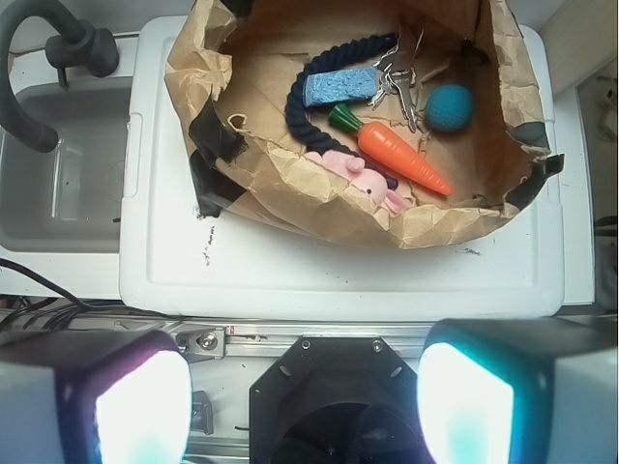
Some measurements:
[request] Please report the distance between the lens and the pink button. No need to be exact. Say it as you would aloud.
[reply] Not found.
[request] Locate the blue sponge with one point.
[reply] column 339, row 87
[request] Locate the crumpled brown paper basin with one point.
[reply] column 290, row 185
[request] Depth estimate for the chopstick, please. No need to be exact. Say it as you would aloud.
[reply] Not found.
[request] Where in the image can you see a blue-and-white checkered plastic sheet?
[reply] Not found.
